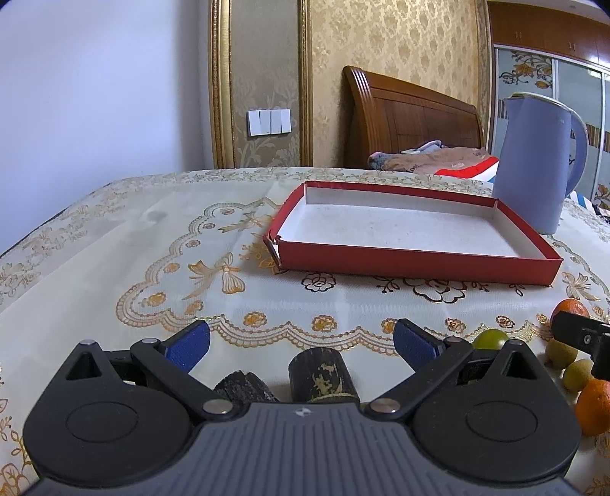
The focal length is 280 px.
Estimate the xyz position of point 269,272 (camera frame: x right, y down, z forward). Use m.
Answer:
(-0.032, 0.018, 0.274)

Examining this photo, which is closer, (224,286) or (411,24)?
(224,286)

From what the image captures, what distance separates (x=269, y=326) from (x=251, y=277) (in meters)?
0.068

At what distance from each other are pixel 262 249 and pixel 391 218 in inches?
7.50

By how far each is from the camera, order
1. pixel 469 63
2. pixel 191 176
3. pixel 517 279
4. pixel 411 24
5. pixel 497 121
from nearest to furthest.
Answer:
1. pixel 517 279
2. pixel 191 176
3. pixel 411 24
4. pixel 469 63
5. pixel 497 121

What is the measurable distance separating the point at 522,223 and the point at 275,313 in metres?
0.353

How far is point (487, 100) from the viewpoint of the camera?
7.391 feet

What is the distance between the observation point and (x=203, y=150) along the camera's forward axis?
3.016 ft

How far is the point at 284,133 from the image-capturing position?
1008 mm

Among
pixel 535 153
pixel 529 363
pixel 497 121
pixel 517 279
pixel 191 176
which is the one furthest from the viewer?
pixel 497 121

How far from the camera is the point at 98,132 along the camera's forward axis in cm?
66.1

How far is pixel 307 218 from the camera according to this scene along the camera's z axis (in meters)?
0.387

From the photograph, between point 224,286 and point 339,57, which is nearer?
point 224,286

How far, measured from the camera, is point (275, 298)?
24.0cm

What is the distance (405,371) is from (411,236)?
0.208 metres

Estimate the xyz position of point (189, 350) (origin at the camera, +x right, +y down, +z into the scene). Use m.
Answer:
(-0.048, 0.040, 0.109)

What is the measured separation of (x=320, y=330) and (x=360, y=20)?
1.496 metres

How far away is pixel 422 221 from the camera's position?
1.237ft

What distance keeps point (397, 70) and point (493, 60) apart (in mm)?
2520

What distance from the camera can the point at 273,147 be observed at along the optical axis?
1.001 metres

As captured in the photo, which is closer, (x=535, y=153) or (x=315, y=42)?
(x=535, y=153)

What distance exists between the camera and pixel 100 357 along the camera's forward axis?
7.2cm

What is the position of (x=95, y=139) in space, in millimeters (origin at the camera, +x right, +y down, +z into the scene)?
(-644, -357, 662)
